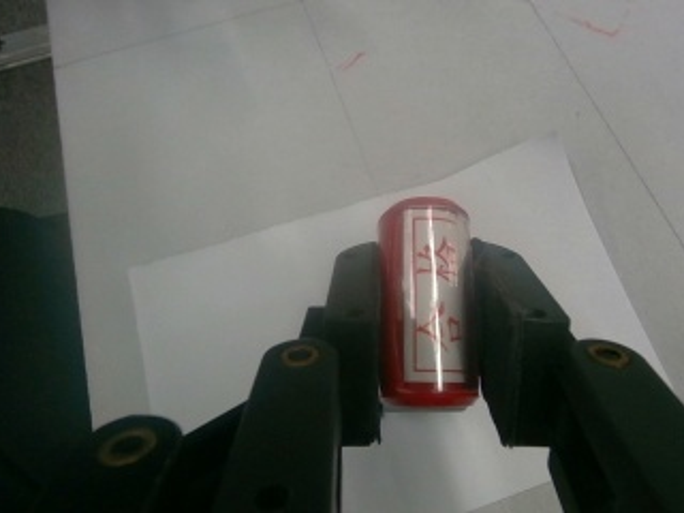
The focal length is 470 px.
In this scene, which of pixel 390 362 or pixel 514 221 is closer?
pixel 390 362

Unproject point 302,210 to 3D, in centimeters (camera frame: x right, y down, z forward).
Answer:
(-1.3, -1.6, 16.7)

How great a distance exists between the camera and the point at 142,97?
19.2 cm

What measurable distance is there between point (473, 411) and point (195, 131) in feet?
0.466

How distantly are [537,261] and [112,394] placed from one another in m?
0.142

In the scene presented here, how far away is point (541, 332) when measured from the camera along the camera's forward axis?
70 mm

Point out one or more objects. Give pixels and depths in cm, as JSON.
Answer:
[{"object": "red stamp", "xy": [426, 311], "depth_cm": 8.7}]

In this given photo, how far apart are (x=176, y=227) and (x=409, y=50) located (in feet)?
0.378

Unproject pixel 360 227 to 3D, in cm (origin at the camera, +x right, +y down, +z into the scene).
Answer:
(0.7, -1.0, 16.1)

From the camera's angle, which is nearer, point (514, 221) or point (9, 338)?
point (514, 221)

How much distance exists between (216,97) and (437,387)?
0.152m

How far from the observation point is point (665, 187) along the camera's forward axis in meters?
0.156

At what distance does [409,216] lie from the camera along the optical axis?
0.095m

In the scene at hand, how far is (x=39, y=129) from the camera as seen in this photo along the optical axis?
3.373 ft

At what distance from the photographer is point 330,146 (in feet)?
0.576

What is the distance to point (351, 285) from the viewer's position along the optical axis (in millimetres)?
87

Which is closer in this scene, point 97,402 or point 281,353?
point 281,353

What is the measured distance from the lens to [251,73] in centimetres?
19.1
